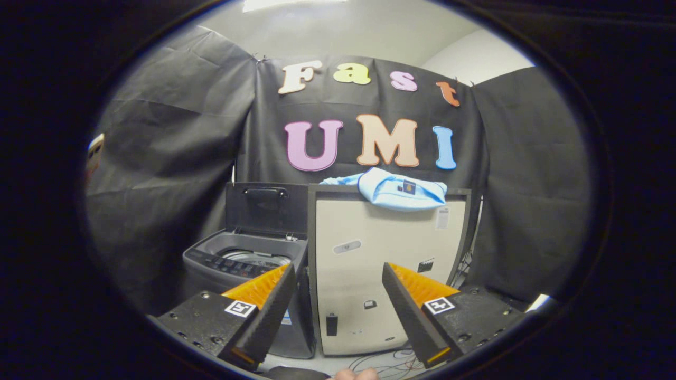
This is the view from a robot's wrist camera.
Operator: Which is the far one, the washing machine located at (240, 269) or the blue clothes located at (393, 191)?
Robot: The washing machine
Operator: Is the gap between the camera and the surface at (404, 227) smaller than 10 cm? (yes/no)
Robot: No
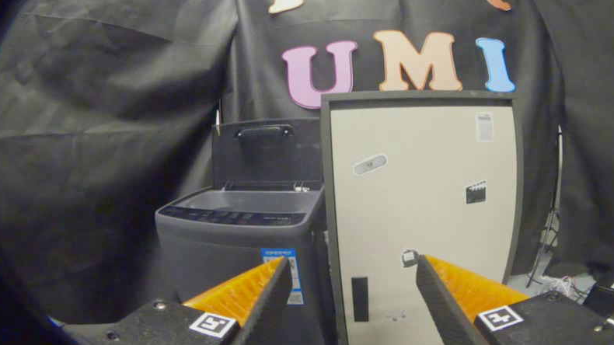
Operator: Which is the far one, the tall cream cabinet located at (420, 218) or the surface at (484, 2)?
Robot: The surface at (484, 2)
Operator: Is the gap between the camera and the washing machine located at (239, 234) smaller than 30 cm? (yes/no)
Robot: No
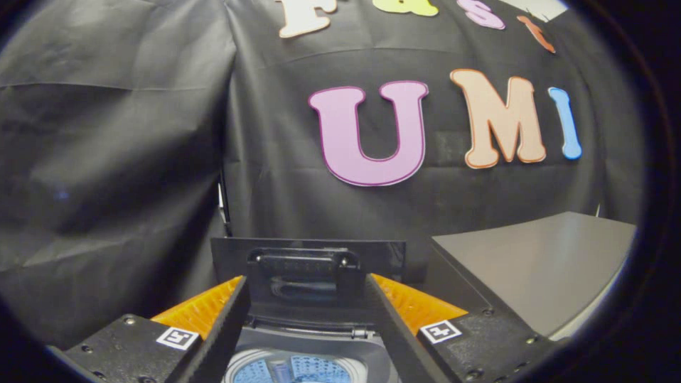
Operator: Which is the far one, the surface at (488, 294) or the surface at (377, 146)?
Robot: The surface at (377, 146)
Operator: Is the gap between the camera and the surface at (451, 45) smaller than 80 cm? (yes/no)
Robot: Yes
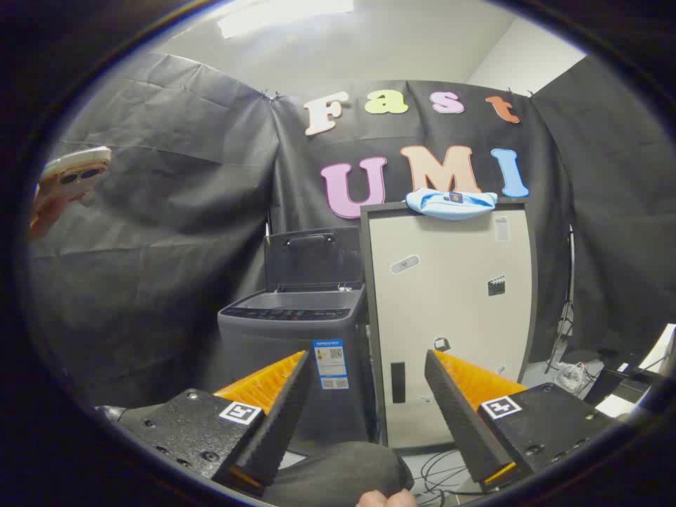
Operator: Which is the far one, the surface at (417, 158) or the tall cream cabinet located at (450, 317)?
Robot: The surface at (417, 158)
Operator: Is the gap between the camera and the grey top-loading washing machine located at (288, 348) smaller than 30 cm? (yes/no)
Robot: No
